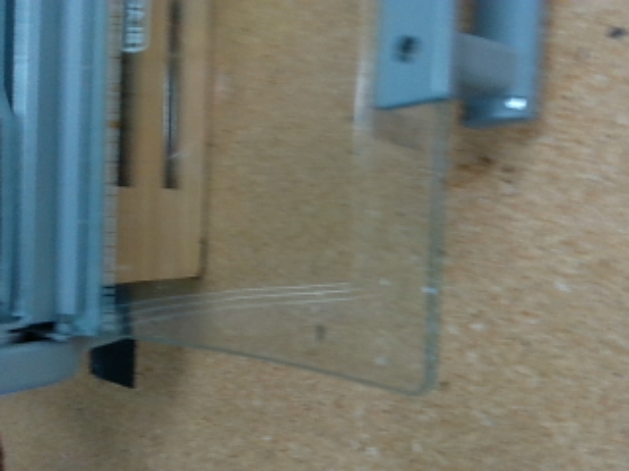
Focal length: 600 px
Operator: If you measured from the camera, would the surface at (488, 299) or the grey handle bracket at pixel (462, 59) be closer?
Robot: The grey handle bracket at pixel (462, 59)
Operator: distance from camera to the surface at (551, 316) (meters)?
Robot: Approx. 0.188 meters
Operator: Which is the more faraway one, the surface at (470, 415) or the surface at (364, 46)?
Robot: The surface at (364, 46)
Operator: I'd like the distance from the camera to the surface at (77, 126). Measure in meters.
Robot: Approx. 0.247 meters
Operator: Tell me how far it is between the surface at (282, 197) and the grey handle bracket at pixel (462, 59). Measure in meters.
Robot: Approx. 0.131 meters
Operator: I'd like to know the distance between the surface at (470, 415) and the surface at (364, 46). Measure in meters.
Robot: Approx. 0.144 meters
